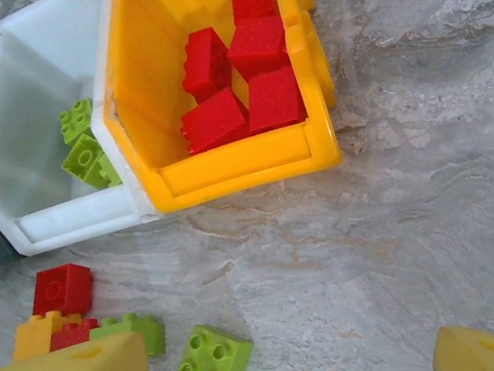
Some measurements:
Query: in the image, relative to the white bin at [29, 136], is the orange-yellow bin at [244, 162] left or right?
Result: right
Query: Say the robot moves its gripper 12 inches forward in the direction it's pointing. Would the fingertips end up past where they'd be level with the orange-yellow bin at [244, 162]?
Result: yes
